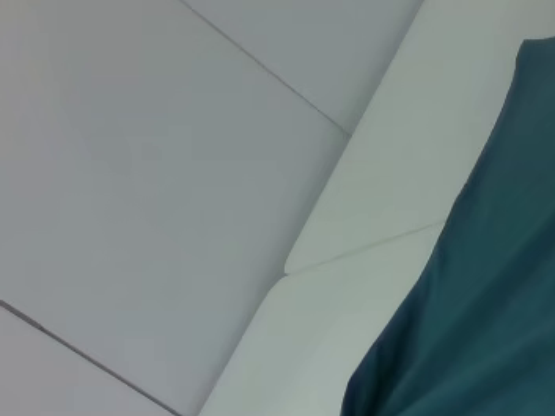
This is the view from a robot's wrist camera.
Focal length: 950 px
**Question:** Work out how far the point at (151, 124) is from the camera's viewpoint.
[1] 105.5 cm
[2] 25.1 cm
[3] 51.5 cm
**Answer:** 1

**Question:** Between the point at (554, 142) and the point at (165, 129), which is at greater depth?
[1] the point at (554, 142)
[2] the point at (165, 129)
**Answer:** 2

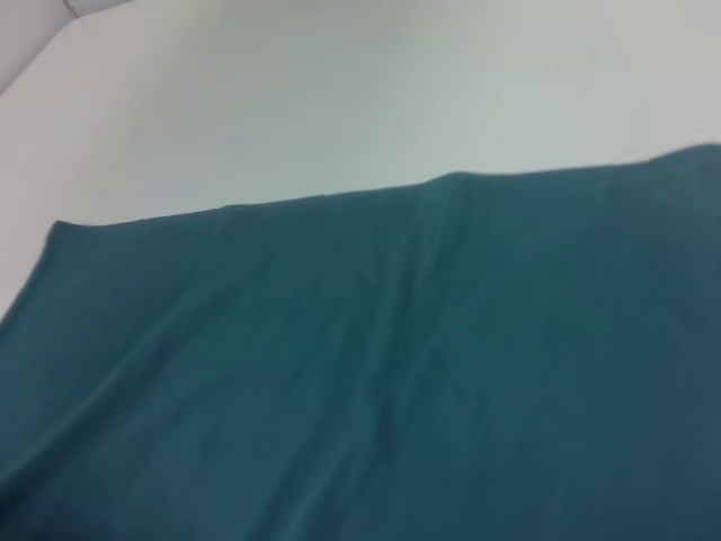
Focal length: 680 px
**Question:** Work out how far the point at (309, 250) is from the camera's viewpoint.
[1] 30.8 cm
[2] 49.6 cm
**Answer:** 2

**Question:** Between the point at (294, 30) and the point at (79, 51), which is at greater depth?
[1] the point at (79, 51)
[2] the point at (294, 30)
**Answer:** 1

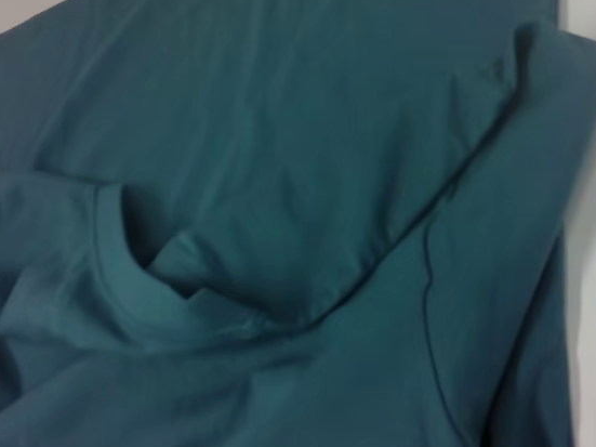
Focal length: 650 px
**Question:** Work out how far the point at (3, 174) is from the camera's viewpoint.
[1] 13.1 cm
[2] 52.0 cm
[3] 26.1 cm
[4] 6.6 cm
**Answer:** 2

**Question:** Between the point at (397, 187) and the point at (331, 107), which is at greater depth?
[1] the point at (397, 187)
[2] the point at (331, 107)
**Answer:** 2

